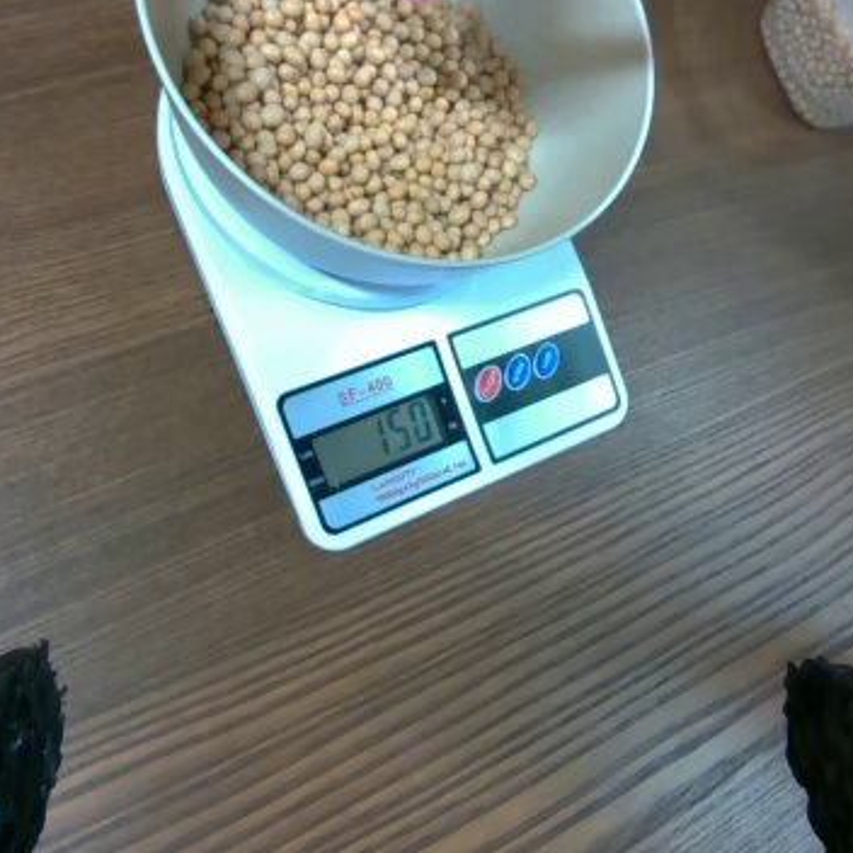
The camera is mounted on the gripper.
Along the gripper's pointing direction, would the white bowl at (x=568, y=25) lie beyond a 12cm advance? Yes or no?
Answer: yes
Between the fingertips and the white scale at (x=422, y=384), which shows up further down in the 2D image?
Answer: the fingertips
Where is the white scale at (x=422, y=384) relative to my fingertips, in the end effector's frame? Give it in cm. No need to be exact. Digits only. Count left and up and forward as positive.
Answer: (1, -5, 21)
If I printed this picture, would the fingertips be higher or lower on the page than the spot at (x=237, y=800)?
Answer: higher
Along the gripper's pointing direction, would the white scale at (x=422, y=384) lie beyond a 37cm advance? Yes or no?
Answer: no
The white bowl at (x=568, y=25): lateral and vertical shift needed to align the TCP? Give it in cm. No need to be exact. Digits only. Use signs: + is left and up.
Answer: (-5, 8)
